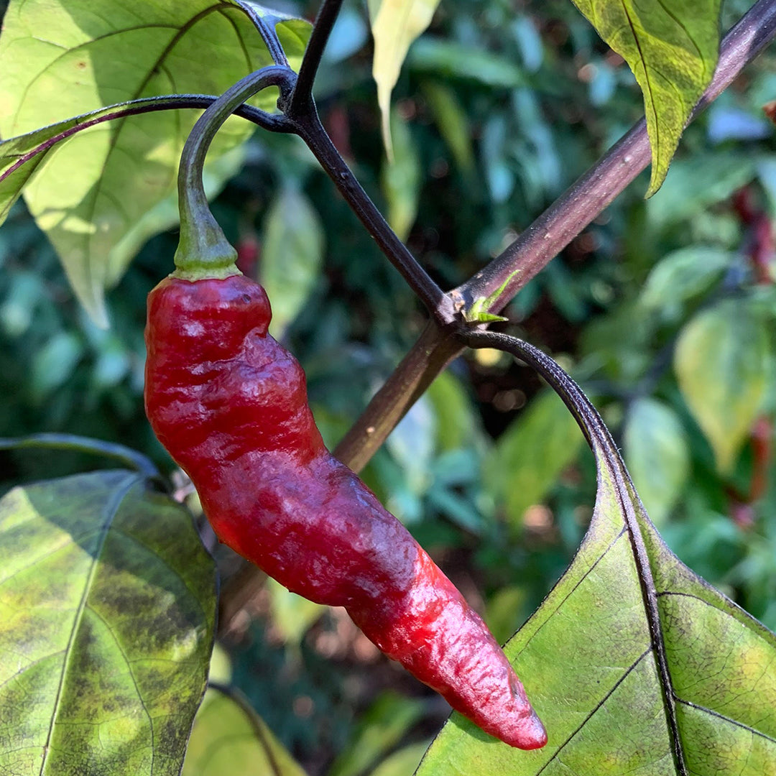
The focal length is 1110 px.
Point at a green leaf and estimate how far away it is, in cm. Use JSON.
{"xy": [723, 374], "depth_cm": 34.1}
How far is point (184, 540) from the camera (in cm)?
17.2
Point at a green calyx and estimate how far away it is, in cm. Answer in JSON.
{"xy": [191, 191], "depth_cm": 14.0}
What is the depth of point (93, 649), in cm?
16.0
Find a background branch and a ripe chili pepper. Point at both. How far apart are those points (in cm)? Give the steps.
Background branch: pixel (373, 218), depth ~ 15.1 cm
Ripe chili pepper: pixel (294, 471), depth ~ 14.2 cm
Offset across the image ~ 3.5 cm
Depth offset = 15.1 - 14.2 = 0.9 cm
Total distance = sqrt(offset across the image**2 + depth offset**2) = sqrt(3.5**2 + 0.9**2) = 3.6 cm
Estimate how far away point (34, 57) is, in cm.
17.3
